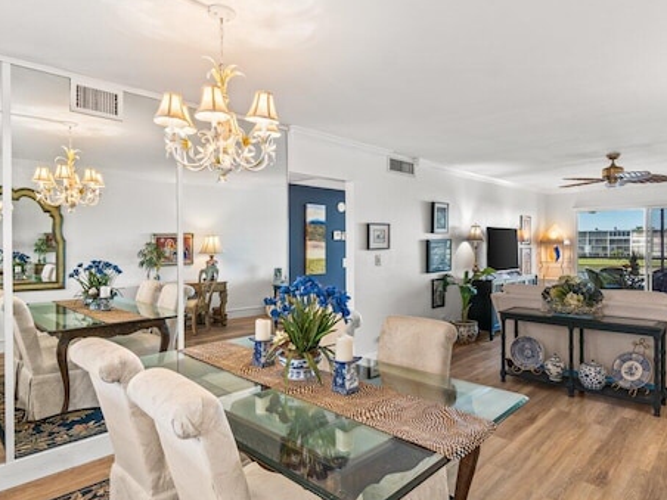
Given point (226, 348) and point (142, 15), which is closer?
point (142, 15)

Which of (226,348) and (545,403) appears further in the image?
(545,403)

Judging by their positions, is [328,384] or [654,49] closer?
[328,384]

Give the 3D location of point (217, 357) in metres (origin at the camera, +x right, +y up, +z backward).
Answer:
(-0.66, -0.61, -2.53)

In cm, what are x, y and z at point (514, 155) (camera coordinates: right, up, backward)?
(229, 120, -557)

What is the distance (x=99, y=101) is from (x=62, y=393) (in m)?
1.99

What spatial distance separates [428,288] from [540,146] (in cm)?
225

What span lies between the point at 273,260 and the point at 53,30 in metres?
2.28

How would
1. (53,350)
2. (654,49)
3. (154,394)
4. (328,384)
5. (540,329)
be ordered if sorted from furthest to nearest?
(540,329) → (53,350) → (654,49) → (328,384) → (154,394)

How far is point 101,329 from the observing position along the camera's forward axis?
3.08 m

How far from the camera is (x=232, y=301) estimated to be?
371cm

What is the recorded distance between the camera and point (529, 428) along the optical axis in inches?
128

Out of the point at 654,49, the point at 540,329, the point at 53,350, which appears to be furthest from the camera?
the point at 540,329

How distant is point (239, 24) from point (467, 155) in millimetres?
4001

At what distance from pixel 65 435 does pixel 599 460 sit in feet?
11.2

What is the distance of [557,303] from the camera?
4.04m

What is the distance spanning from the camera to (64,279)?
294cm

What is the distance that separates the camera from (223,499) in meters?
1.29

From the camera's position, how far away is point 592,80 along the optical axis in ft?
9.82

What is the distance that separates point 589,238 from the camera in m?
9.16

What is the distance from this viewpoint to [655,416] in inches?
135

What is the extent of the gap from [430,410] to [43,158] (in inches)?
107

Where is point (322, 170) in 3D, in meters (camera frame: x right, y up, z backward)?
(-0.11, 0.82, -4.55)
